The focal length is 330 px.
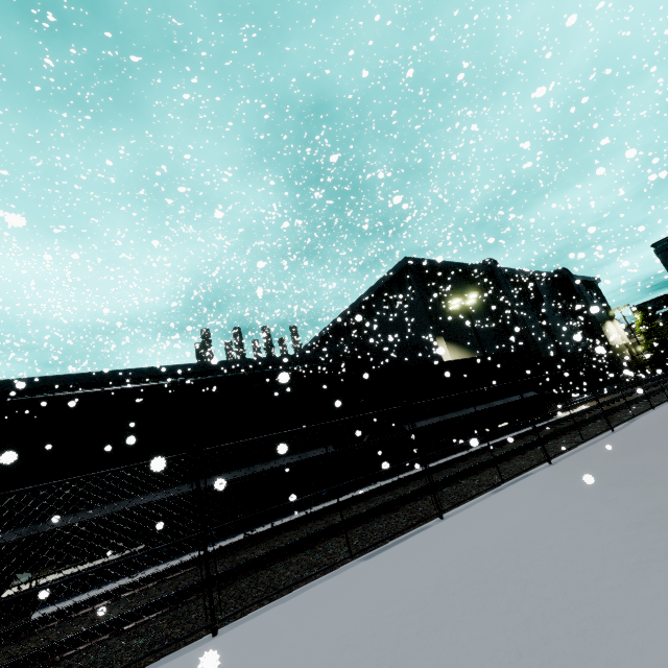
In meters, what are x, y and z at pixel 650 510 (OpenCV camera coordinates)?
(4.60, 2.57, 4.85)

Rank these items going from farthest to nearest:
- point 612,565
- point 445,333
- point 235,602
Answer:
1. point 445,333
2. point 235,602
3. point 612,565

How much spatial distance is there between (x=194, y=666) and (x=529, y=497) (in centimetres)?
576

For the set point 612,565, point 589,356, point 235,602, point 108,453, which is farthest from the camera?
point 589,356

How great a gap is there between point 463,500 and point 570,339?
144 ft

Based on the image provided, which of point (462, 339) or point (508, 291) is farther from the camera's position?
point (508, 291)

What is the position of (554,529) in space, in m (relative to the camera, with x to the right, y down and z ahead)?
(3.01, 2.67, 4.56)

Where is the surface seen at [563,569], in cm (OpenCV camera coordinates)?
(259, 266, 377)

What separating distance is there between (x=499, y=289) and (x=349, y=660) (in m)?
40.2

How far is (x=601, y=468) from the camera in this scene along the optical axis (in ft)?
23.8

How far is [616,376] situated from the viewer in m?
42.4

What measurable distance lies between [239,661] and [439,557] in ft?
8.76

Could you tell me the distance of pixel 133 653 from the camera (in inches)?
157

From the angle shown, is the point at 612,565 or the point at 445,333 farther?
the point at 445,333

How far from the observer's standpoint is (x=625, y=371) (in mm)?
10820

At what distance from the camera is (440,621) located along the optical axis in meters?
3.22

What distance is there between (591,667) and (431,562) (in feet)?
6.76

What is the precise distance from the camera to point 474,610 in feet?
10.8

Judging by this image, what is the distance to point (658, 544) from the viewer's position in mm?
4039

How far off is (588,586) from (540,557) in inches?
20.8

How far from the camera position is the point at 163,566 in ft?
26.1

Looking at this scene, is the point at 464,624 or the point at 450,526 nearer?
the point at 464,624

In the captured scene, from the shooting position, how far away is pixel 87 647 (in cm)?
433
